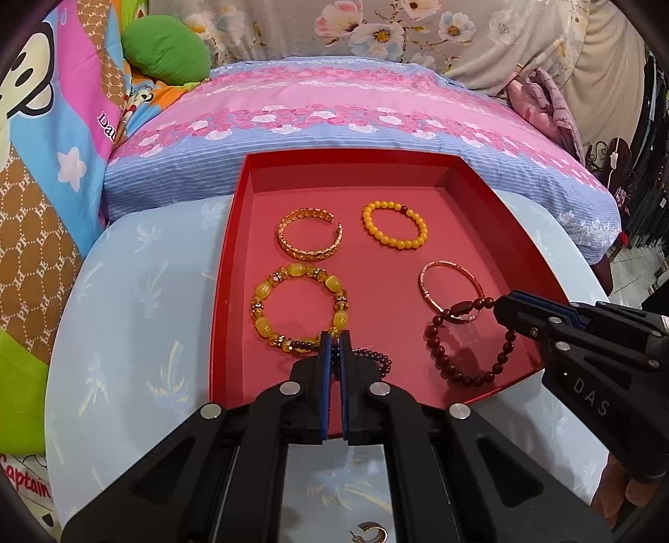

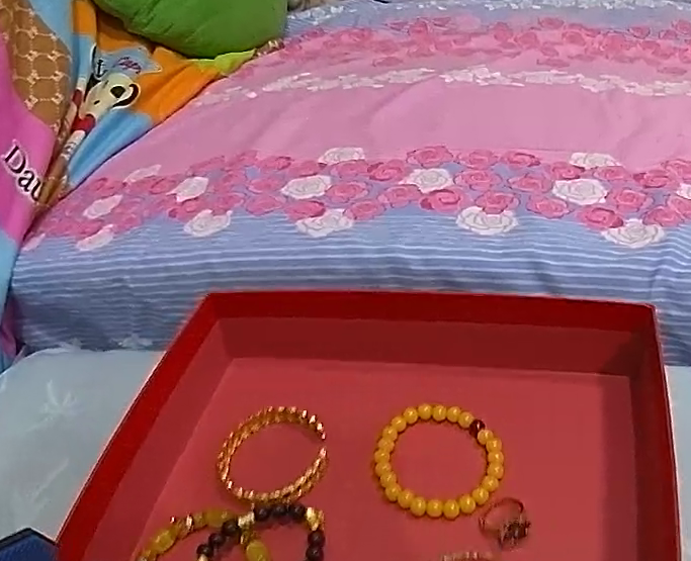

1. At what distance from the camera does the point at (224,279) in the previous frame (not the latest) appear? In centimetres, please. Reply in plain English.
That's 14 cm.
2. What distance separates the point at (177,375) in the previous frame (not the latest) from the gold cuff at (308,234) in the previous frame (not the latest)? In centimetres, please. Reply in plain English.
Straight line: 16 cm.
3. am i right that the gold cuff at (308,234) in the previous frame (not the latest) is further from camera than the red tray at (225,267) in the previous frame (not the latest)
Yes
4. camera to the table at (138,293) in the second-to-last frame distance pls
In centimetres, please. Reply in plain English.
Estimated at 18 cm.
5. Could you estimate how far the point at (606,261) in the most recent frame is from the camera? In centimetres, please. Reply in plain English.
Its depth is about 34 cm.
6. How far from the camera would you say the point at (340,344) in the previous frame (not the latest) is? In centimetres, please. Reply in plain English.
Its depth is about 11 cm.
